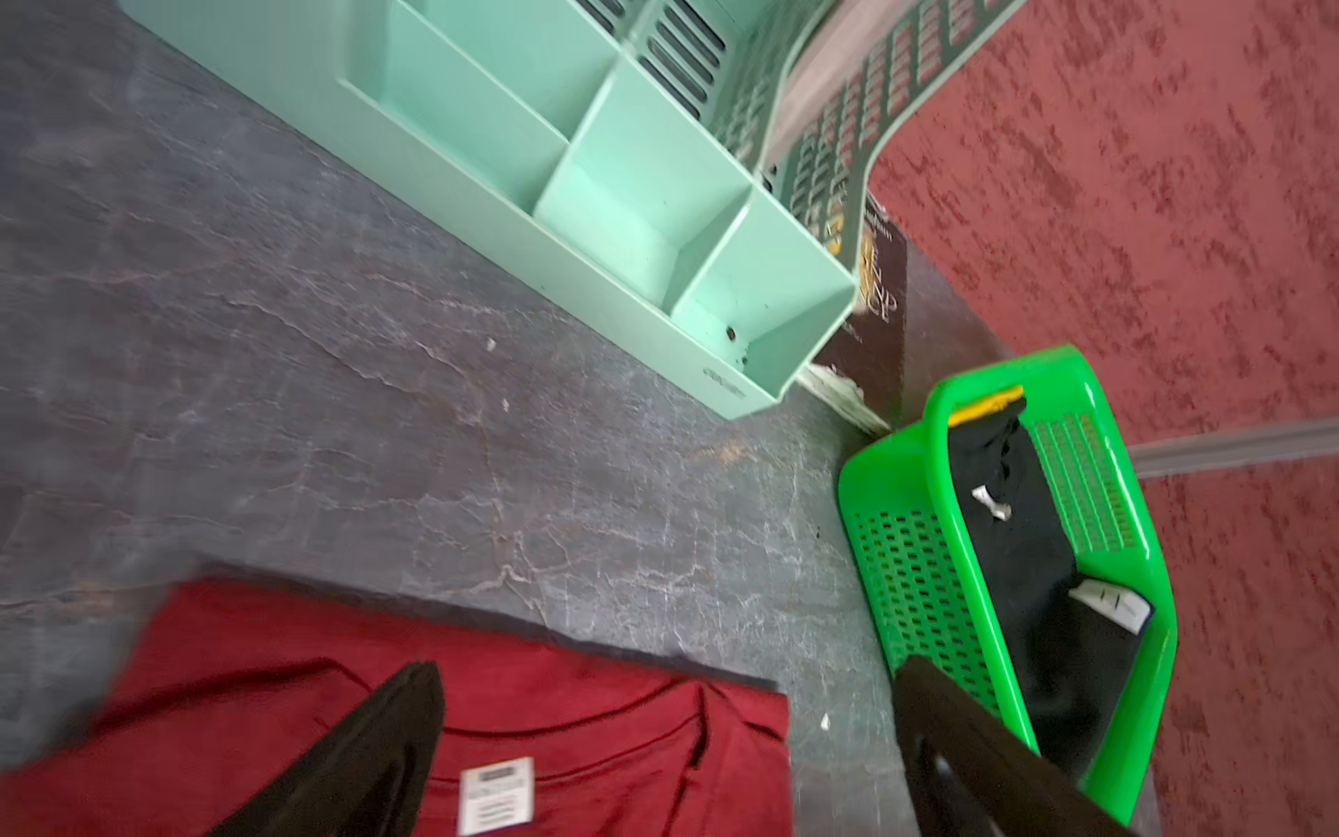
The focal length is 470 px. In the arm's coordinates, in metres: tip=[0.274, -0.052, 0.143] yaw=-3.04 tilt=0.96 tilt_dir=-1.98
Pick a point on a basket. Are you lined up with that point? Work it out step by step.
Basket: at (932, 608)
Spot straight below the gripper: (487, 629)
Error right in the picture ≈ 0.253 m
Error up in the picture ≈ 0.003 m
Picture right, in the arm's axes = (cos(yaw), sin(yaw)) = (cos(-3.04), sin(-3.04)) = (-0.995, -0.101)
Picture up, in the arm's axes = (-sin(yaw), cos(yaw)) = (0.101, -0.995)
Move = error right · picture right + error up · picture up = 0.253 · (-0.995, -0.101) + 0.003 · (0.101, -0.995) = (-0.251, -0.029) m
Target = tip + move = (0.274, -0.052) + (-0.251, -0.029) = (0.023, -0.081) m
Distance to move = √((-0.251)² + (-0.029)²) = 0.253 m
Lined up (within 0.02 m)? 0.253 ≥ 0.02, so no
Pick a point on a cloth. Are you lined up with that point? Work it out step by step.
Cloth: at (1071, 652)
Spot straight below the gripper: (487, 629)
Error right in the picture ≈ 0.438 m
Error up in the picture ≈ -0.032 m
Picture right, in the arm's axes = (cos(yaw), sin(yaw)) = (cos(-3.04), sin(-3.04)) = (-0.995, -0.101)
Picture up, in the arm's axes = (-sin(yaw), cos(yaw)) = (0.101, -0.995)
Move = error right · picture right + error up · picture up = 0.438 · (-0.995, -0.101) + (-0.032) · (0.101, -0.995) = (-0.439, -0.012) m
Target = tip + move = (0.274, -0.052) + (-0.439, -0.012) = (-0.165, -0.064) m
Distance to move = √((-0.439)² + (-0.012)²) = 0.439 m
Lined up (within 0.02 m)? 0.439 ≥ 0.02, so no
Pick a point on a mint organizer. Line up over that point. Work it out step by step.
Mint organizer: at (597, 102)
Spot straight below the gripper: (487, 629)
Error right in the picture ≈ 0.001 m
Error up in the picture ≈ 0.199 m
Picture right, in the arm's axes = (cos(yaw), sin(yaw)) = (cos(-3.04), sin(-3.04)) = (-0.995, -0.101)
Picture up, in the arm's axes = (-sin(yaw), cos(yaw)) = (0.101, -0.995)
Move = error right · picture right + error up · picture up = 0.001 · (-0.995, -0.101) + 0.199 · (0.101, -0.995) = (0.019, -0.198) m
Target = tip + move = (0.274, -0.052) + (0.019, -0.198) = (0.293, -0.250) m
Distance to move = √(0.019² + (-0.198)²) = 0.199 m
Lined up to begin with (within 0.02 m)? 0.199 ≥ 0.02, so no
